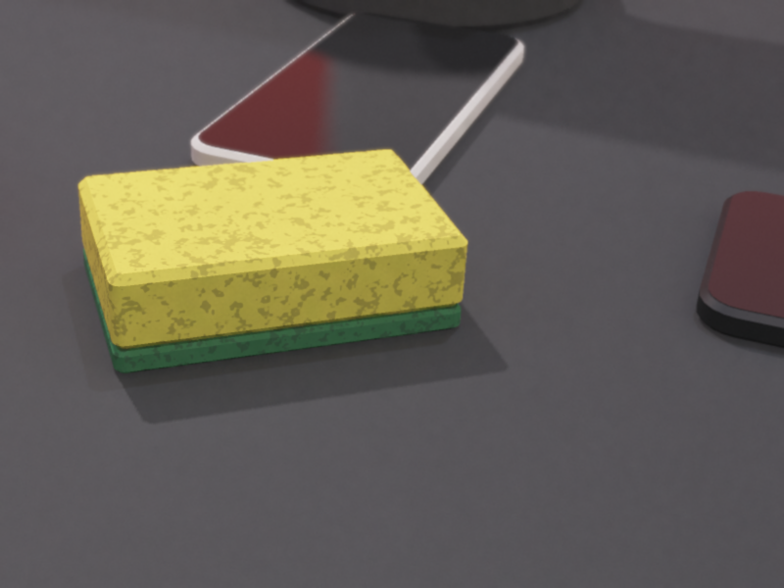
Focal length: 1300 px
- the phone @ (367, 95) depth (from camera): 0.432 meters
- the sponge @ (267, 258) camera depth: 0.295 meters
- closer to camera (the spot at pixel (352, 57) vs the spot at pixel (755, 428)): the spot at pixel (755, 428)
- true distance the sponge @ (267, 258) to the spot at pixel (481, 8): 0.248 meters
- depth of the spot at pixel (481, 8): 0.511 meters
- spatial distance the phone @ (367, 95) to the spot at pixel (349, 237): 0.137 meters
